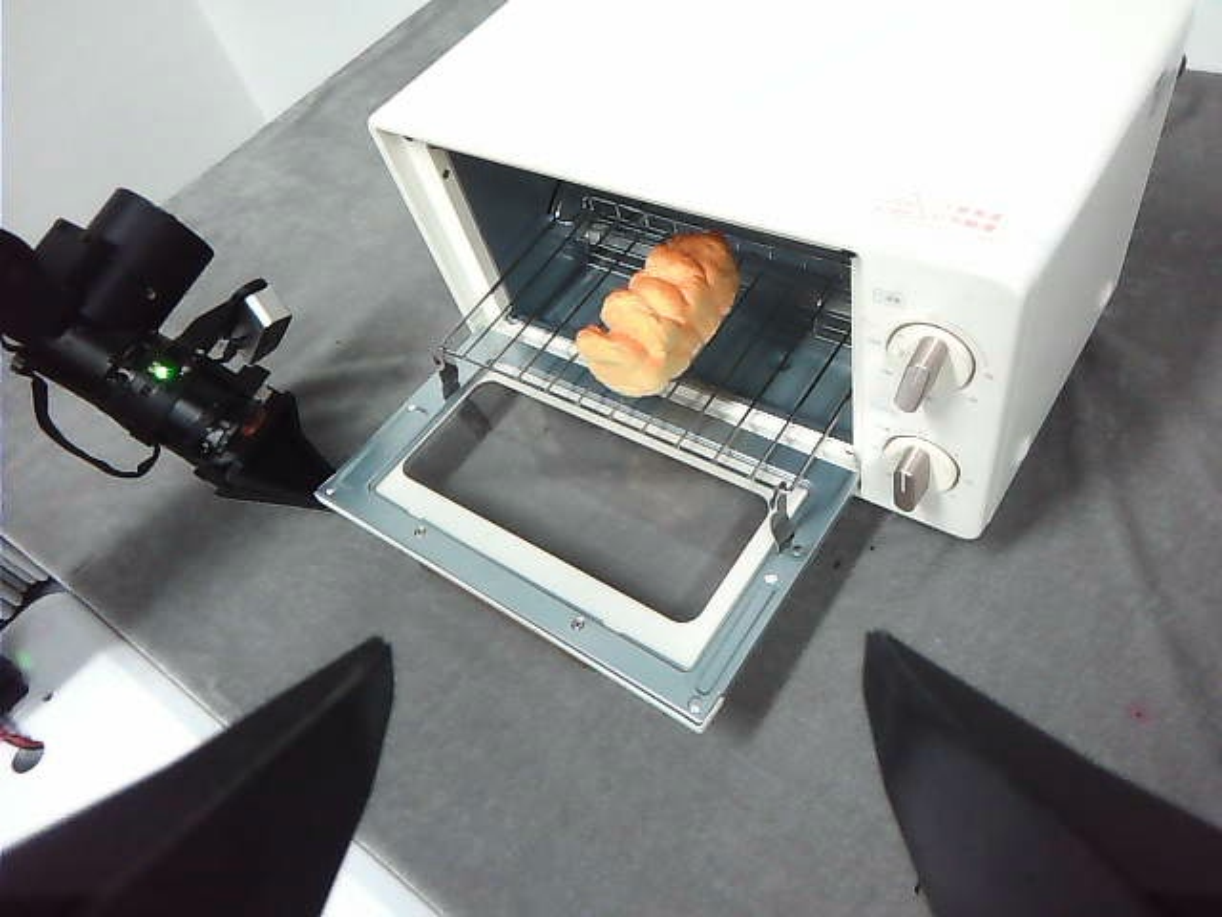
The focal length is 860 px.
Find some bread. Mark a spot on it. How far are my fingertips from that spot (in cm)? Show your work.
Where the fingertips would meet: pixel (633, 662), depth ≈ 12.3 cm
Bread: pixel (659, 312), depth ≈ 45.1 cm
Forward = object depth - fingertip depth = 45.1 - 12.3 = 32.8 cm
Right of the fingertips ≈ 1.7 cm
Down from the fingertips ≈ -10.5 cm
Distance = √(forward² + right² + down²) = √(32.8² + 1.7² + (-10.5)²) = 34.5 cm
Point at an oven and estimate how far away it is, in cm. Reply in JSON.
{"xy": [800, 115], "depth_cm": 39.6}
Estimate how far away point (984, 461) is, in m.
0.391
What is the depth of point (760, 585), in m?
0.448
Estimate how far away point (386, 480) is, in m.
0.545
